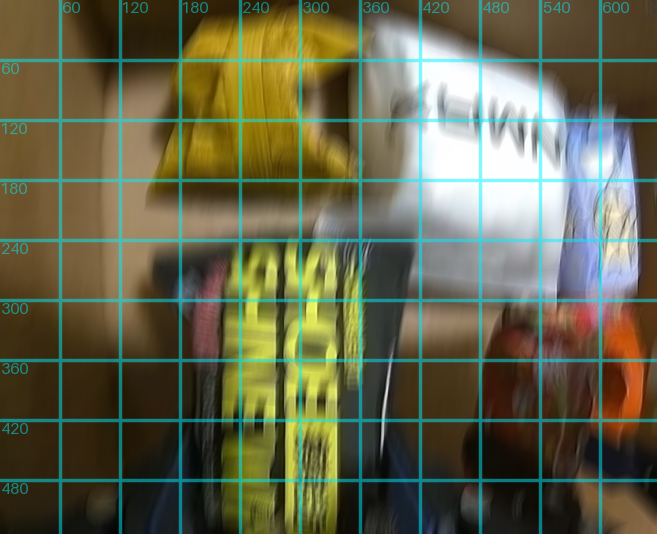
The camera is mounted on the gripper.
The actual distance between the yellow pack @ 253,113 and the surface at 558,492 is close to 14.7 centimetres.
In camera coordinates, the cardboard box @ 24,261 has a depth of 8.6 centimetres.
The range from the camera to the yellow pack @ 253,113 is 12.1 centimetres.
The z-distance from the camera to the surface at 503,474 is 11.3 centimetres.
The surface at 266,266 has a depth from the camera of 10.7 centimetres.
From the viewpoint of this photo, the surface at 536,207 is 14.8 centimetres away.
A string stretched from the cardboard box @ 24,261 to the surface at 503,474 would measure 15.4 centimetres.
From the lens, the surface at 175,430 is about 9.4 centimetres away.
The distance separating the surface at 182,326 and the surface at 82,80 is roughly 10.4 centimetres.
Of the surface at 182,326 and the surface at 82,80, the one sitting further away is the surface at 182,326.
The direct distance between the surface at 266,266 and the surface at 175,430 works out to 4.9 centimetres.
